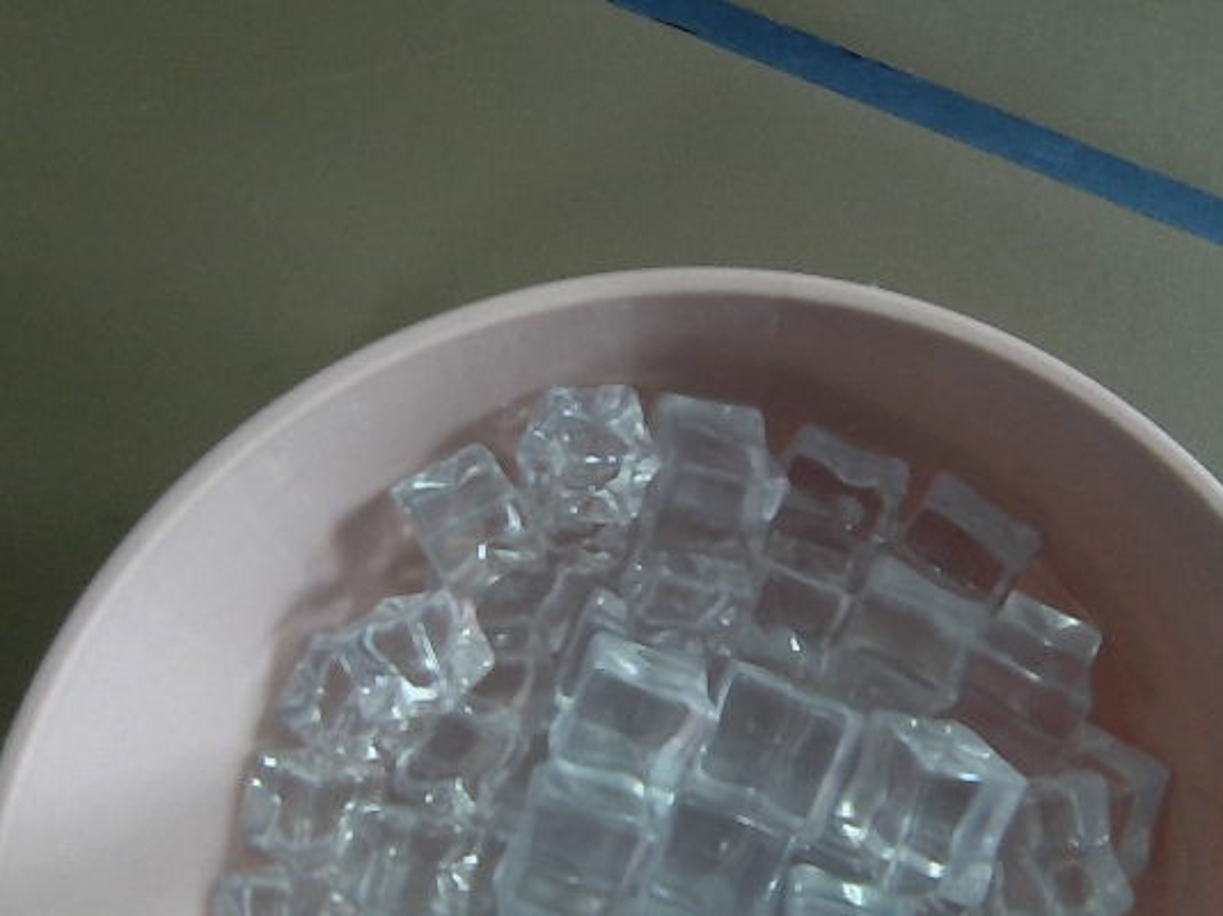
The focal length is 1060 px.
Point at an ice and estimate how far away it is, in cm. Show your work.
Location: (928, 802)
Endpoints: (895, 892), (957, 724)
Size in the image = √((957 − 895)² + (892 − 724)²) = 179 px
Actual size ≈ 3.1 cm
Distance from the camera = focal length × actual size ÷ size in the image = 1060 × 3.1 ÷ 179 = 18.4 cm
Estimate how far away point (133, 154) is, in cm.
23.9
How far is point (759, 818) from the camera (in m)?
0.188
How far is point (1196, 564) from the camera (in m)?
0.163
